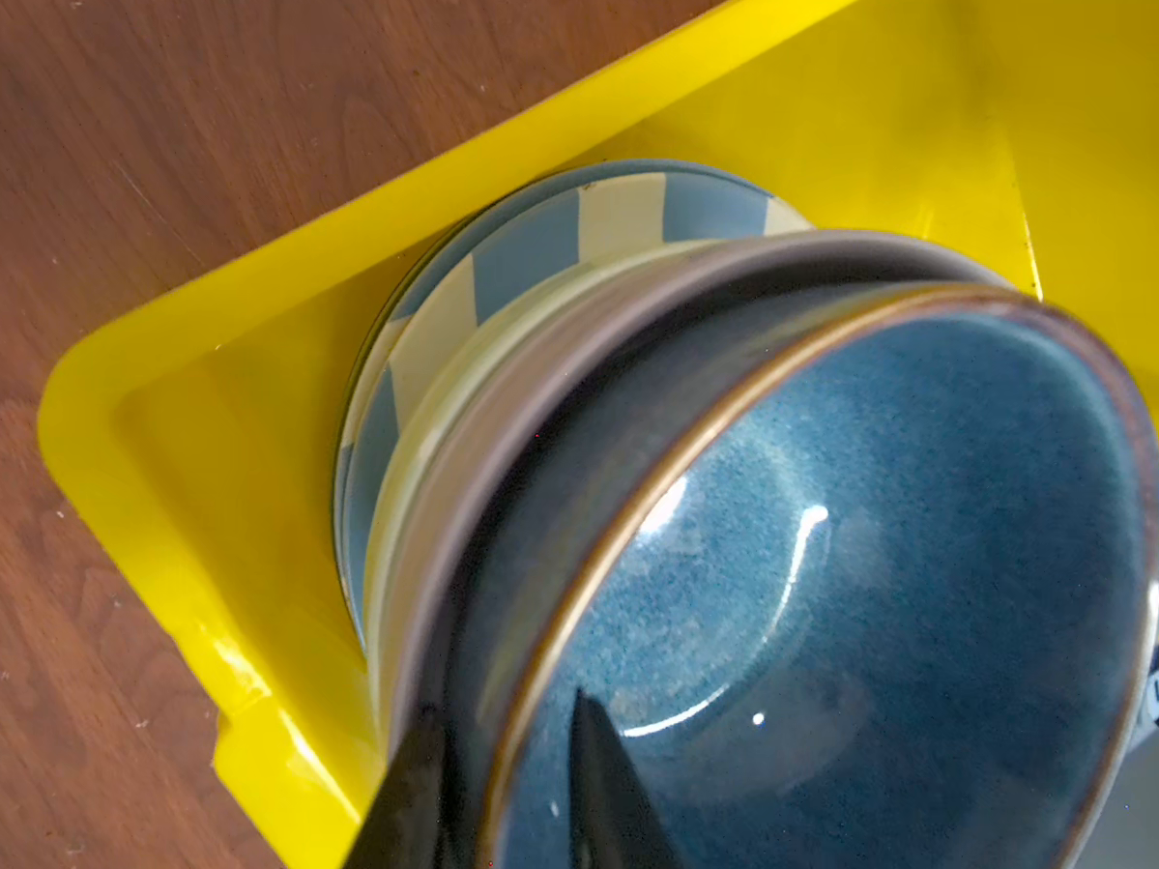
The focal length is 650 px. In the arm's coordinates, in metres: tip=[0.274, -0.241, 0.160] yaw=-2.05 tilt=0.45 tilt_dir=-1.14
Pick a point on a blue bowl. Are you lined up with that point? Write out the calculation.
Blue bowl: at (821, 539)
Going straight down, the gripper lands at: (386, 462)
Gap right in the picture ≈ 0.098 m
Gap up in the picture ≈ 0.000 m
Picture right, in the arm's axes = (cos(yaw), sin(yaw)) = (cos(-2.05), sin(-2.05)) = (-0.461, -0.887)
Picture up, in the arm's axes = (-sin(yaw), cos(yaw)) = (0.887, -0.461)
Move = gap right × picture right + gap up × picture up = 0.098 × (-0.461, -0.887) + 0.000 × (0.887, -0.461) = (-0.045, -0.087) m
Goal = tip + move = (0.274, -0.241) + (-0.045, -0.087) = (0.229, -0.328) m
Distance to move = √((-0.045)² + (-0.087)²) = 0.098 m
Lined up (within 0.02 m)? 0.098 ≥ 0.02, so no
